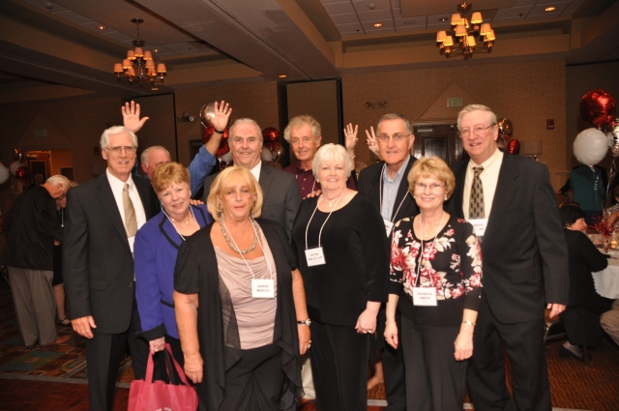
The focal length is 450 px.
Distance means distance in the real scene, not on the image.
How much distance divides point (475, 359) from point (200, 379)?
1.52m

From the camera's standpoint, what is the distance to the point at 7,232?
208 inches

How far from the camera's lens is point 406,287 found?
231 cm

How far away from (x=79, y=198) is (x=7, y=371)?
9.41 ft

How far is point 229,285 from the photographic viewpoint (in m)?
2.10

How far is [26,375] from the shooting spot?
13.5 feet

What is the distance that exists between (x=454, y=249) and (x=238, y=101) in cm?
1010

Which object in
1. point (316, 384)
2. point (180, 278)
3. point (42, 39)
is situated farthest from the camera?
point (42, 39)

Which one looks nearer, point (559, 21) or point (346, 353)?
point (346, 353)

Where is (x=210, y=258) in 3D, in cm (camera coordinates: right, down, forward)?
(-46, 24, 208)

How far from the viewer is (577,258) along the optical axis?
12.3 ft

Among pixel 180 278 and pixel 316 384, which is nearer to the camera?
pixel 180 278

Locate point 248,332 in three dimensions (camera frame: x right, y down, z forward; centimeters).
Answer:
(-29, 60, 213)

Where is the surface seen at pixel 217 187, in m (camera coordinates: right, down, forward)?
(-0.45, -0.09, 2.22)

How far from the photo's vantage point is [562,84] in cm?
999

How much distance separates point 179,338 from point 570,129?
11.1 metres

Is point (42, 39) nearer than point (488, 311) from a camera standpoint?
No

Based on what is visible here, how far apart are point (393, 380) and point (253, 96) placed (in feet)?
31.4

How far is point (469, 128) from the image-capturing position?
8.27 ft

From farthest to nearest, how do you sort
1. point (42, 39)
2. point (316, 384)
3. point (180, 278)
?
point (42, 39)
point (316, 384)
point (180, 278)

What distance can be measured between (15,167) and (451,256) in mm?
10439

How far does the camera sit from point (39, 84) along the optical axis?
1227cm

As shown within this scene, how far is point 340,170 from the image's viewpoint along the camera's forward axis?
2439 mm
